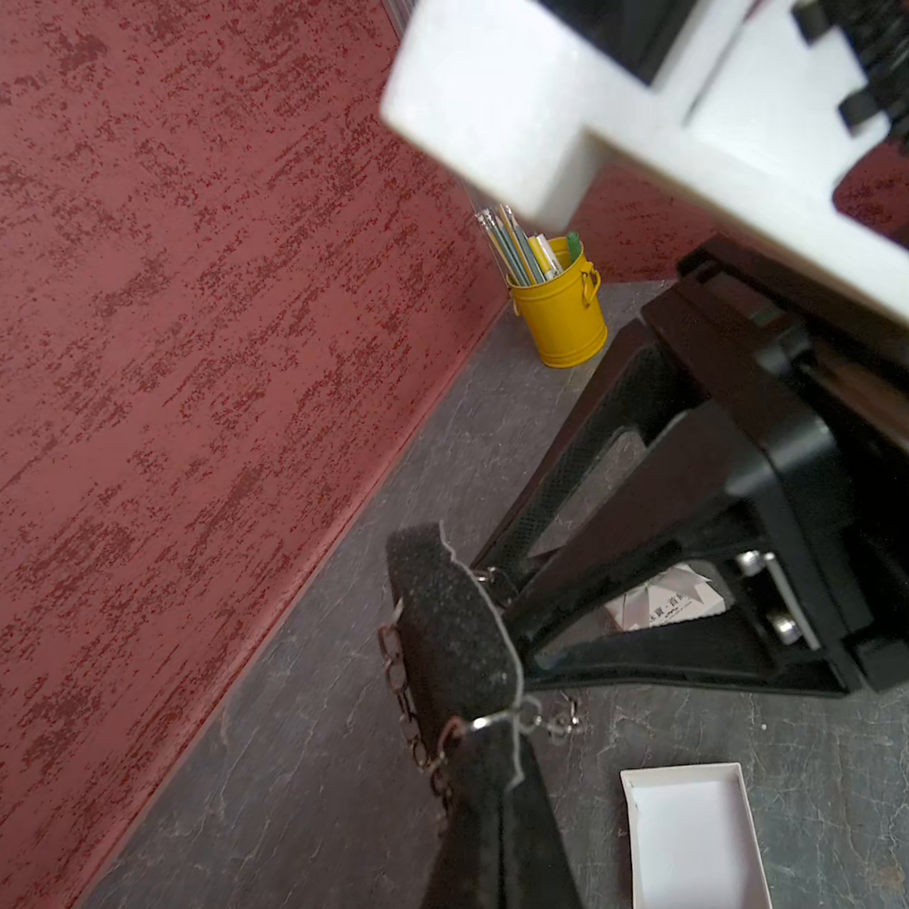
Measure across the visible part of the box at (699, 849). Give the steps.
Actual span: about 7.4 cm
Edges: (631, 856), (757, 844)
Span in pixels = sqrt((757 - 631)^2 + (856 - 844)^2) = 127 px
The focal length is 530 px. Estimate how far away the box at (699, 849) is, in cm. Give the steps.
Distance from the camera = focal length * actual span / span in pixels = 530 * 7.4 / 127 = 30.9 cm
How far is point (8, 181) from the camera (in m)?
0.393
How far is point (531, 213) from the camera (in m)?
0.074
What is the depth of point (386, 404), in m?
0.709
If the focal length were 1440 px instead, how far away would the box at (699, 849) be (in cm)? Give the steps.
Distance from the camera = focal length * actual span / span in pixels = 1440 * 7.4 / 127 = 83.9 cm
